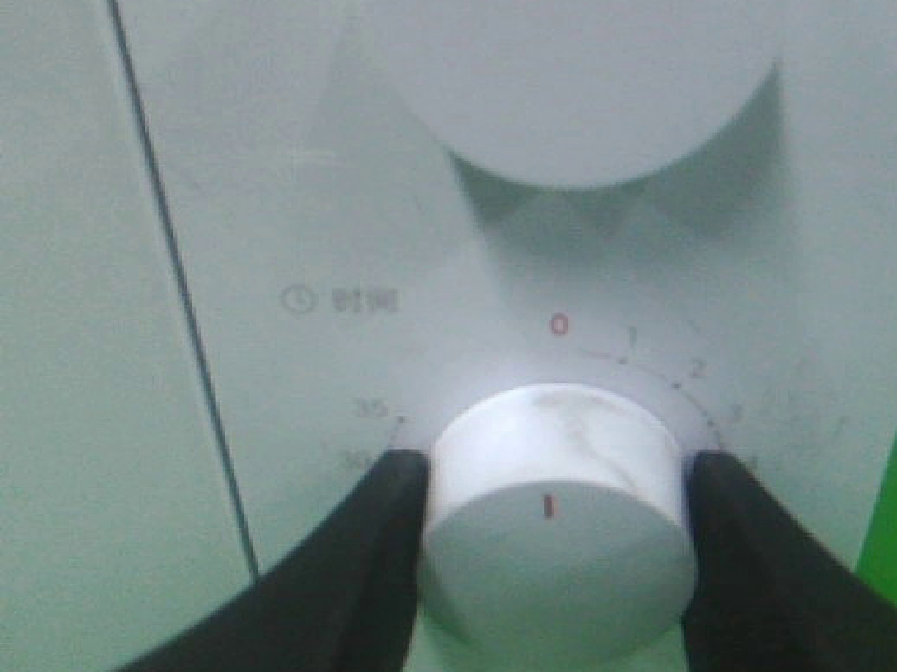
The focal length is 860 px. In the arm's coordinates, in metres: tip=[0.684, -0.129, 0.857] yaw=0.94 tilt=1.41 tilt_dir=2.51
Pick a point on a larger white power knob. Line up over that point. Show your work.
Larger white power knob: at (574, 26)
Going straight down, the gripper lands at: (556, 512)
Gap right in the image: about 0.003 m
Gap up in the image: about -0.015 m, after correcting for the viewing angle (in raw pixels, the point is above the landing spot)
Image right, in the arm's axes = (cos(yaw), sin(yaw)) = (cos(0.94), sin(0.94)) = (0.590, 0.808)
Image up, in the arm's axes = (-sin(yaw), cos(yaw)) = (-0.808, 0.590)
Move = gap right * image right + gap up * image up = 0.003 * (0.590, 0.808) + (-0.015) * (-0.808, 0.590) = (0.014, -0.006) m
Target = tip + move = (0.684, -0.129) + (0.014, -0.006) = (0.698, -0.135) m
Distance to move = sqrt(0.014^2 + (-0.006)^2) = 0.015 m
Lined up before moving (within 0.02 m)? 0.015 < 0.02, so yes
